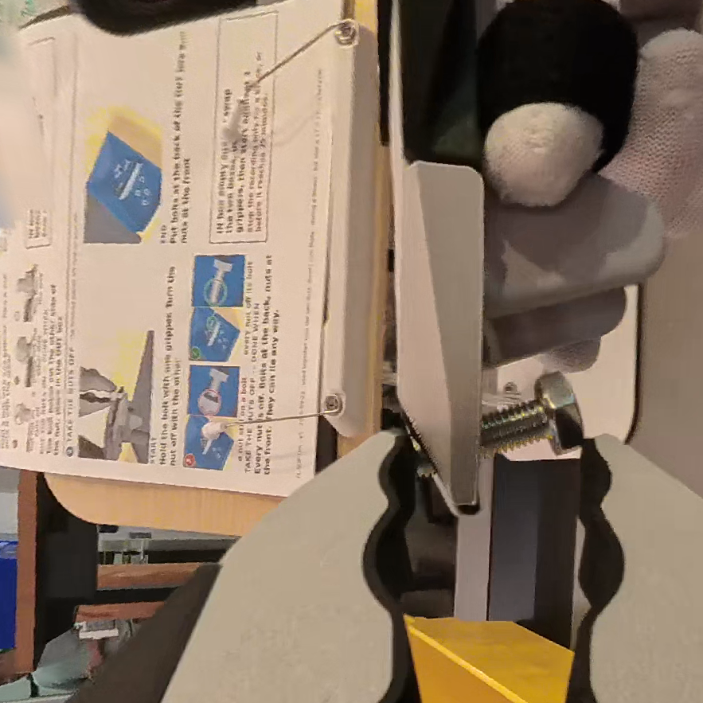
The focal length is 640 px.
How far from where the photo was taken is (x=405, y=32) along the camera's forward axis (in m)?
0.132

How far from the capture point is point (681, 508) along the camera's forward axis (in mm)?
91

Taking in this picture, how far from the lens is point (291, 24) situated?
42.1 cm

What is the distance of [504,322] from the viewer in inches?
6.36

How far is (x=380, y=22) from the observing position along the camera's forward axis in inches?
6.67

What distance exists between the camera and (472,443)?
4.93 inches
